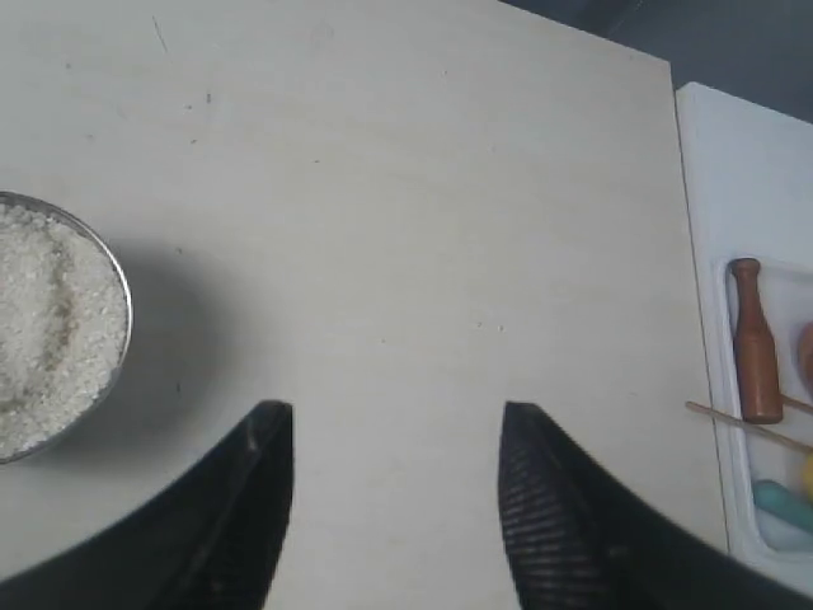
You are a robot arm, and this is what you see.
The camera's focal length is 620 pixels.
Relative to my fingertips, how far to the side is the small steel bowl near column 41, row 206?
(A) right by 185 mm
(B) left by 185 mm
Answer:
B
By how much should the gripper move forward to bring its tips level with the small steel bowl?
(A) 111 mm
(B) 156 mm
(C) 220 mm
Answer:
C
